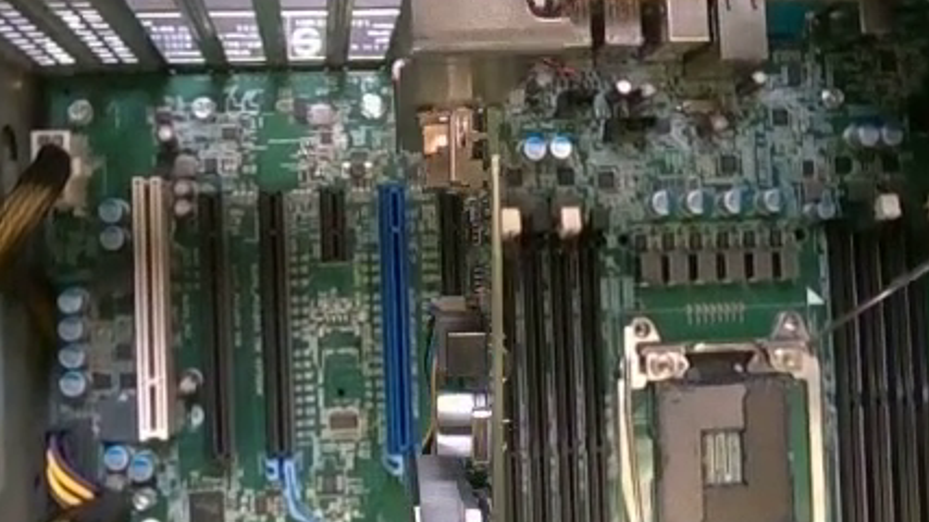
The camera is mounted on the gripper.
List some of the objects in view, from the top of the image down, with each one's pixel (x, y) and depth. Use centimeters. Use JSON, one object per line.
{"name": "white expansion slot", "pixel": [149, 196], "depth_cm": 28.1}
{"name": "blue expansion slot", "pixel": [392, 199], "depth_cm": 29.3}
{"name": "black memory slot", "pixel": [451, 214], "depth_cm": 29.2}
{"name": "black expansion slot", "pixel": [333, 214], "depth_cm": 29.0}
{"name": "black memory slot", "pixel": [216, 268], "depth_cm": 29.0}
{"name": "black memory slot", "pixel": [275, 305], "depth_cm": 28.7}

